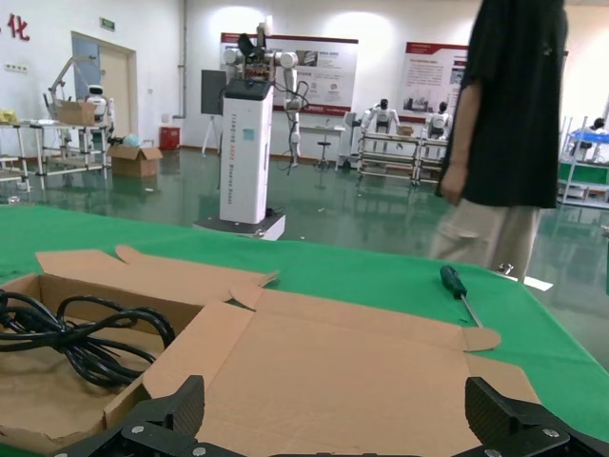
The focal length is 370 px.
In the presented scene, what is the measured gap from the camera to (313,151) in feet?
21.378

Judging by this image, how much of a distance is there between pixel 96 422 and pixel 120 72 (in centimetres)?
678.3

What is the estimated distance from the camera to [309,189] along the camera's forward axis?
16.751 feet

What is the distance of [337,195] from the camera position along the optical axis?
16.221 feet

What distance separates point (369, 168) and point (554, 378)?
6.046 m

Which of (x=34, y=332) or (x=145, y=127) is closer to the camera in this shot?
(x=34, y=332)

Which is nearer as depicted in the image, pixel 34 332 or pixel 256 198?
pixel 34 332

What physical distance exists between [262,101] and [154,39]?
5078mm

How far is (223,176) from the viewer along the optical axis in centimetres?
256.3

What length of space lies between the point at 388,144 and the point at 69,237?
5.923 m

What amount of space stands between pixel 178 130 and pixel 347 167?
3.204 metres

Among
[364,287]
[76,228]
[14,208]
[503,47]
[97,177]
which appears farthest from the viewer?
[97,177]

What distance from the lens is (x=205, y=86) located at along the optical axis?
6.291 meters

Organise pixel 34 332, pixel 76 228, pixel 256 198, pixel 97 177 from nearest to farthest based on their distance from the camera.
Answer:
pixel 34 332 → pixel 76 228 → pixel 256 198 → pixel 97 177

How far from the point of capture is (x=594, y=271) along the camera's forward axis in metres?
3.199

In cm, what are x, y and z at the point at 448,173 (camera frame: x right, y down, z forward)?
(50.8, -20.4, 132.9)

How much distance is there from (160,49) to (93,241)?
6.775m

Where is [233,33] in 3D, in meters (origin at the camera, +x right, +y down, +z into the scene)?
(-1.260, -3.398, 6.389)

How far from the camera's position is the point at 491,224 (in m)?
1.281

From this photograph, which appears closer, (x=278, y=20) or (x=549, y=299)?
(x=549, y=299)

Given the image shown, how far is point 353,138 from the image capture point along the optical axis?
635.3 centimetres

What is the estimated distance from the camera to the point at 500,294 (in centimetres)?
65.2

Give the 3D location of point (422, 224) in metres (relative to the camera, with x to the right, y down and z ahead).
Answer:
(1.254, -0.071, 4.052)
